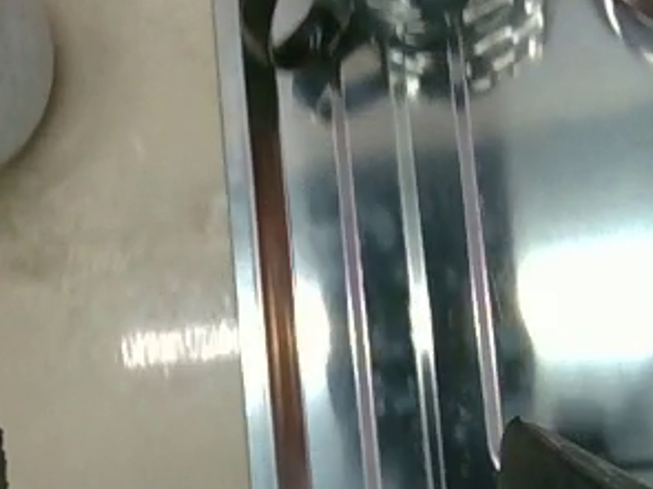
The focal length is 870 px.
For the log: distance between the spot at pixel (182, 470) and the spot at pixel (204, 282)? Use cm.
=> About 7.3 centimetres
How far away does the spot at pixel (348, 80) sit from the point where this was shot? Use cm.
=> About 33.0 centimetres
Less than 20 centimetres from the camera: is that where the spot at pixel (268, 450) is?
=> Nope
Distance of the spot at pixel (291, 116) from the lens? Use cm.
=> About 33.3 centimetres
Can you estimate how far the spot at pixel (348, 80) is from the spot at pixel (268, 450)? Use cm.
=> About 13.9 centimetres
